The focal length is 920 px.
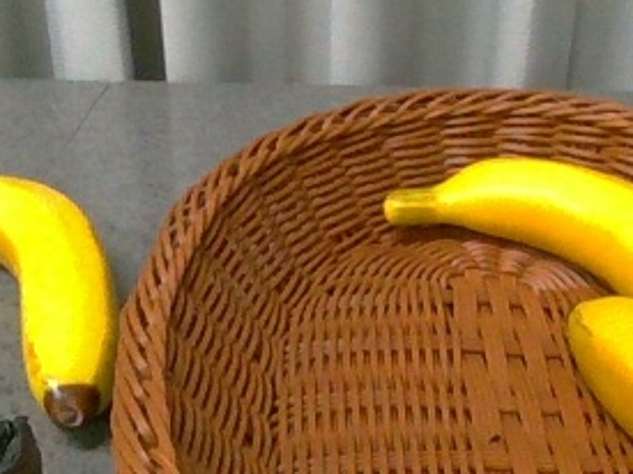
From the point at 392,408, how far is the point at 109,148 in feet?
0.944

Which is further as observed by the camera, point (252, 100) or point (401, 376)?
point (252, 100)

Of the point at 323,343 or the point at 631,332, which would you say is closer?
the point at 631,332

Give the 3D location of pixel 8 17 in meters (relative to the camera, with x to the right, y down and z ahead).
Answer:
(-0.225, -0.161, 0.664)

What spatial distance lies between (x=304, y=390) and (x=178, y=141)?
26.0cm

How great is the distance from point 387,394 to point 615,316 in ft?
0.281

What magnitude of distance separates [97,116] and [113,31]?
0.265 feet

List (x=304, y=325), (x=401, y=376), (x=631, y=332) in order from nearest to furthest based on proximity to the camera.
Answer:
(x=631, y=332) → (x=401, y=376) → (x=304, y=325)

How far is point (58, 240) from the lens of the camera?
1.218 feet

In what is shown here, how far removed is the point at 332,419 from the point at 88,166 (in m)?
0.263

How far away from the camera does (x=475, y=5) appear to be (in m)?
0.644

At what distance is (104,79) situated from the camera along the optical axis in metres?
0.644

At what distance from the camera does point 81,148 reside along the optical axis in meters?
0.542

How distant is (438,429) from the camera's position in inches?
12.41

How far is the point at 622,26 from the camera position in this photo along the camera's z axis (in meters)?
0.650

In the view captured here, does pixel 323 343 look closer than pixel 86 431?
No

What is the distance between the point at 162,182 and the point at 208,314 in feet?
0.640

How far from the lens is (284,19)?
65.6cm

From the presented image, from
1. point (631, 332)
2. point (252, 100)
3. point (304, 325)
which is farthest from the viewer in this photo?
point (252, 100)

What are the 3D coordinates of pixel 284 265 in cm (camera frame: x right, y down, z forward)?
(-1.4, 1.2, 38.2)

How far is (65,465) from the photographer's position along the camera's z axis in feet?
1.036

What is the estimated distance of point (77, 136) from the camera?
0.555 m

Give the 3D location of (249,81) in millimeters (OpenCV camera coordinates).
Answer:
(-50, -116, 683)
